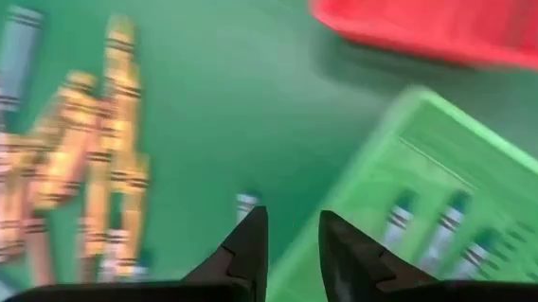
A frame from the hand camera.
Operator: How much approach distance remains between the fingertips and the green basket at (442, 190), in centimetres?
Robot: Approximately 7.2 cm.
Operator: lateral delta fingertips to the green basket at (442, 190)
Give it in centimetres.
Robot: Right 9.6 cm.
